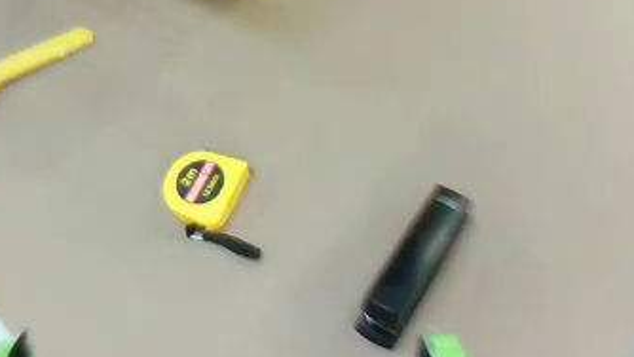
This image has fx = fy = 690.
Prompt: After trading the spots of the yellow utility knife at (25, 65) and the round yellow tape measure at (204, 188), which way would the round yellow tape measure at (204, 188) have moved in the picture, left or right?
Response: Left.

Prompt: Turn the picture a quarter turn counterclockwise: would the round yellow tape measure at (204, 188) be below or above the yellow utility knife at (25, 65)?
Response: Above.

